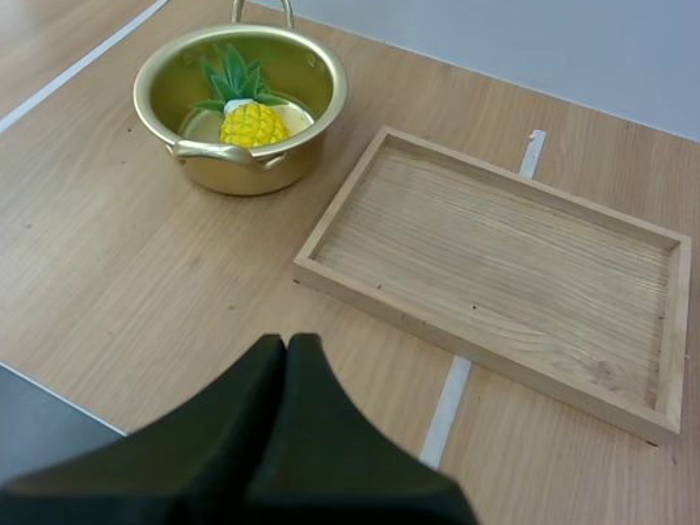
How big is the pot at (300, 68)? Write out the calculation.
Real span ≈ 15.8 cm
Opposite edges: (192, 33), (308, 173)
Apparent span = √((308 - 192)² + (173 - 33)²) = 182 px
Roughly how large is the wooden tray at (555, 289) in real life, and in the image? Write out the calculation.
Real span ≈ 25.8 cm
Opposite edges: (340, 192), (685, 346)
Apparent span = √((685 - 340)² + (346 - 192)²) = 378 px
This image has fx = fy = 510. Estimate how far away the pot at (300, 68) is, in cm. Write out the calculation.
Distance = focal length × real span / apparent span = 510 × 15.8 / 182 = 44.3 cm
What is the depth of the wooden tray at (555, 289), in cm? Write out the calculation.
Distance = focal length × real span / apparent span = 510 × 25.8 / 378 = 34.8 cm
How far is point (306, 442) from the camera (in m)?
0.067
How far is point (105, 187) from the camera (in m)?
0.421
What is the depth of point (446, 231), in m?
0.398
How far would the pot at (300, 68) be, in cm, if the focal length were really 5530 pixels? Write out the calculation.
Distance = focal length × real span / apparent span = 5530 × 15.8 / 182 = 480.1 cm
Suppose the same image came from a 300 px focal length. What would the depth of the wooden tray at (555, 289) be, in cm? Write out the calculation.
Distance = focal length × real span / apparent span = 300 × 25.8 / 378 = 20.5 cm
